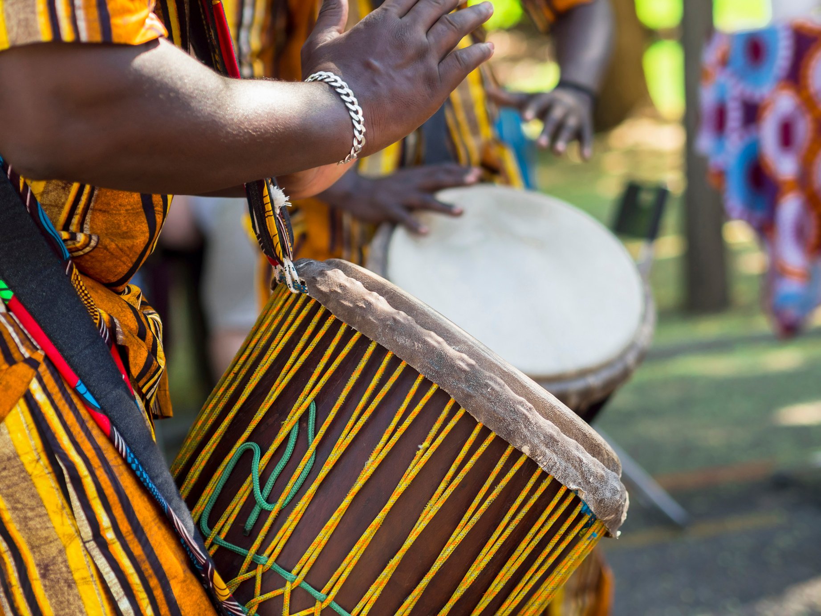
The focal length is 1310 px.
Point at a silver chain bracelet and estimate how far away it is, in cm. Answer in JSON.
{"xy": [351, 110], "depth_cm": 106.6}
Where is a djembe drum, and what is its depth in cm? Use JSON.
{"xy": [530, 287], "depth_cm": 156.3}
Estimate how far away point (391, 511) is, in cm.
115.0
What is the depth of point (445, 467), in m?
1.158
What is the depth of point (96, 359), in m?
1.067
